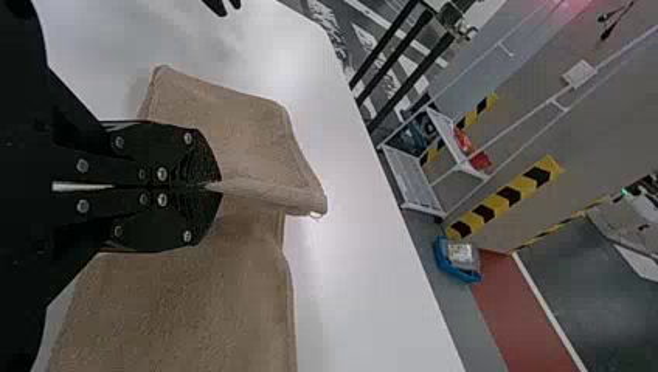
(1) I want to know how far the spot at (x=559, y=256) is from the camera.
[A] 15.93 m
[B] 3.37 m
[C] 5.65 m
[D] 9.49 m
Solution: B
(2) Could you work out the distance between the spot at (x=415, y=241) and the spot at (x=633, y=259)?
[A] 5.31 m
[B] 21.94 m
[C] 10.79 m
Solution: A
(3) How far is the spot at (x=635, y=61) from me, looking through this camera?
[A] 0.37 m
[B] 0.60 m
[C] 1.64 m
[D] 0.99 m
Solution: C
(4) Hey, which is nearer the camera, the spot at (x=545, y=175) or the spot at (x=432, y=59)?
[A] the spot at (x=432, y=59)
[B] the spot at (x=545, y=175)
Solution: B
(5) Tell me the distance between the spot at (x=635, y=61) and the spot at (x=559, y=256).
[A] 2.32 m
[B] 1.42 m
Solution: A
